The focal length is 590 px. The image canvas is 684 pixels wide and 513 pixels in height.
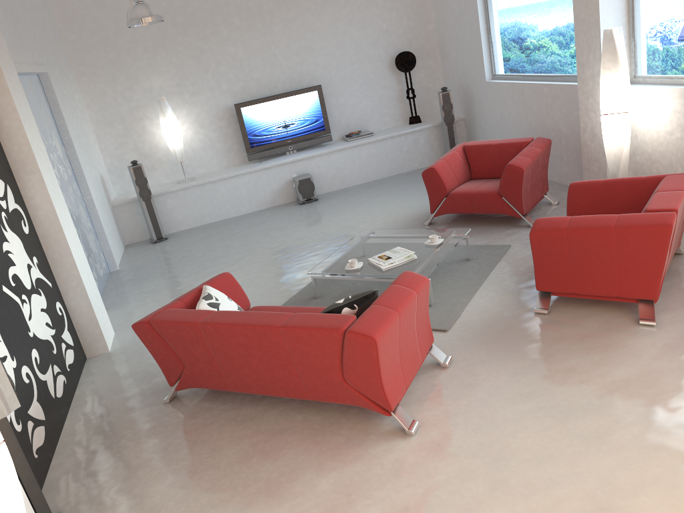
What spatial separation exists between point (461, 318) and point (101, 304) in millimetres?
3267

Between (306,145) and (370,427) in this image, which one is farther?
(306,145)

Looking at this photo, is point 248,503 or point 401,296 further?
point 401,296

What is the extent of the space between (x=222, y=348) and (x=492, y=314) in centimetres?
207

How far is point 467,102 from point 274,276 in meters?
4.67

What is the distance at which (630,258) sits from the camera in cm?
394

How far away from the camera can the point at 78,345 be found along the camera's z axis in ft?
16.8

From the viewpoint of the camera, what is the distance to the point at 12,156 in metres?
4.64

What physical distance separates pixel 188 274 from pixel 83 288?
6.05ft

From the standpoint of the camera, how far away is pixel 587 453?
2988mm

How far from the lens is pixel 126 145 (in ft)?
29.0

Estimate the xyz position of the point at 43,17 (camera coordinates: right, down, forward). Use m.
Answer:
(-3.74, -3.00, 7.43)

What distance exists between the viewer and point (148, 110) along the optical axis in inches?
346

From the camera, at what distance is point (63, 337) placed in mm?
4777

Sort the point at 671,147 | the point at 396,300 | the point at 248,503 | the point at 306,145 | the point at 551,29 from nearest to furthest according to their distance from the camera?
the point at 248,503 → the point at 396,300 → the point at 671,147 → the point at 551,29 → the point at 306,145

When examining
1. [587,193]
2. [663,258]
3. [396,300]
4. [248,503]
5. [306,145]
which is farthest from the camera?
[306,145]

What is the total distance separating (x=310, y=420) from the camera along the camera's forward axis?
3718 mm

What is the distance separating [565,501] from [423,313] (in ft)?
4.73

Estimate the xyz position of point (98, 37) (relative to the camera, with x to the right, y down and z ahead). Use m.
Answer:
(-3.43, -3.08, 8.35)

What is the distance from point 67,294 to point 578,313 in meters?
4.13

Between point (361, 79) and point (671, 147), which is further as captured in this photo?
point (361, 79)

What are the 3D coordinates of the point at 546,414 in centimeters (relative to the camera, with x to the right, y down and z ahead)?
(115, 89, 333)

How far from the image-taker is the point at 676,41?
5.15m
